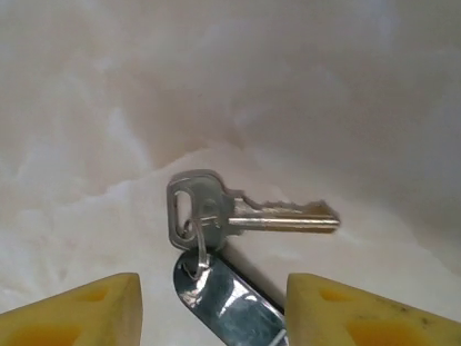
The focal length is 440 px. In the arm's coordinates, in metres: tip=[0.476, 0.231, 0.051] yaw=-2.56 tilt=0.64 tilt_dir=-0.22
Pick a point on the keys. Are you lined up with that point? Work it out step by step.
Keys: at (200, 208)
Spot straight below the gripper: (272, 249)
Error right in the image ≈ -0.022 m
Error up in the image ≈ 0.010 m
Image right, in the arm's axes = (cos(yaw), sin(yaw)) = (cos(-2.56), sin(-2.56)) = (-0.836, -0.549)
Image up, in the arm's axes = (-sin(yaw), cos(yaw)) = (0.549, -0.836)
Move = error right × image right + error up × image up = -0.022 × (-0.836, -0.549) + 0.010 × (0.549, -0.836) = (0.024, 0.004) m
Target = tip + move = (0.476, 0.231) + (0.024, 0.004) = (0.500, 0.235) m
Length of the move = √(0.024² + 0.004²) = 0.024 m
Lined up (within 0.02 m)? 0.024 ≥ 0.02, so no
